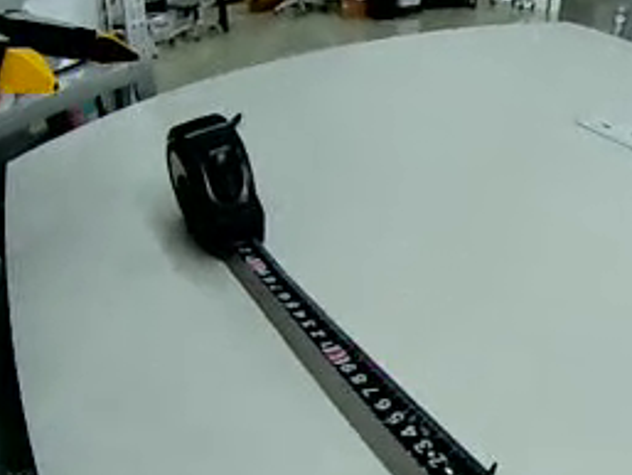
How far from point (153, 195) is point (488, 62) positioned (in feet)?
1.744

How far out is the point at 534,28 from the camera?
97.8 cm

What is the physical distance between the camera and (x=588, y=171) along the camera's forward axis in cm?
43.1

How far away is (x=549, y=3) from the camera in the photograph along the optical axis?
15.324ft

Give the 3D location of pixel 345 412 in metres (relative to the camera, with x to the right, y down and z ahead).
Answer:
(0.013, 0.084, 0.244)

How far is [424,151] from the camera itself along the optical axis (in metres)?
0.474

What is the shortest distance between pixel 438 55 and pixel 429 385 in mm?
641

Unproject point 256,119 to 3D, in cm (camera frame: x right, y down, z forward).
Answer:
(-7.0, -13.4, 58.3)

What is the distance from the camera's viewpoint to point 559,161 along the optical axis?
45.1 centimetres

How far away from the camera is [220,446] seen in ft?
0.780

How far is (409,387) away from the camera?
0.253 m

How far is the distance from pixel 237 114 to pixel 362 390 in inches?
16.56

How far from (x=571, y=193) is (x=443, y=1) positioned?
4791mm

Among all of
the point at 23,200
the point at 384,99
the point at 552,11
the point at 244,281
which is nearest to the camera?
the point at 244,281

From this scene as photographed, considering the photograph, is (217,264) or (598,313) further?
(217,264)

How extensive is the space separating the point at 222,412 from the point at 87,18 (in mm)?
1263

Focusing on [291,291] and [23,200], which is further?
[23,200]

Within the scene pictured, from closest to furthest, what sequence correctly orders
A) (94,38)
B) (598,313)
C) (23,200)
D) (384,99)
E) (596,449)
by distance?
(596,449) → (598,313) → (94,38) → (23,200) → (384,99)

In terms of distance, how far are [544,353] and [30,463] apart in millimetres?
307

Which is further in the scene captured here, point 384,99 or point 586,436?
point 384,99

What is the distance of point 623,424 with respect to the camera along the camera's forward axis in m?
0.213

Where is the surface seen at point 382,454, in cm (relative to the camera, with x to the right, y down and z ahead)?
(2.8, 9.8, 22.1)

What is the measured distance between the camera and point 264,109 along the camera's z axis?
60.7 cm
